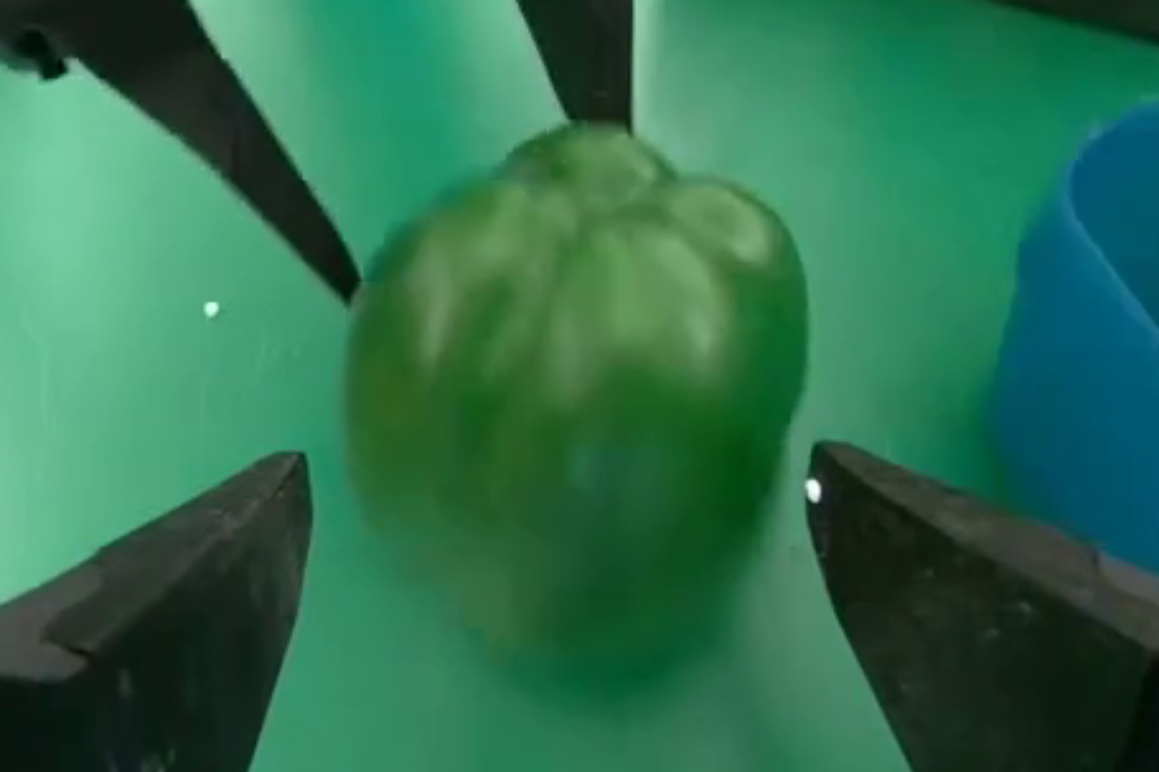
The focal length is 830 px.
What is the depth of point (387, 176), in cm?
24.7
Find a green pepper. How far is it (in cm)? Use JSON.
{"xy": [575, 354], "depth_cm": 11.7}
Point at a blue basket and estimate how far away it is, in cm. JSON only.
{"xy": [1134, 407], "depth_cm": 12.2}
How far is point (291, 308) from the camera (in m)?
0.23
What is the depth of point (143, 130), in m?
0.28
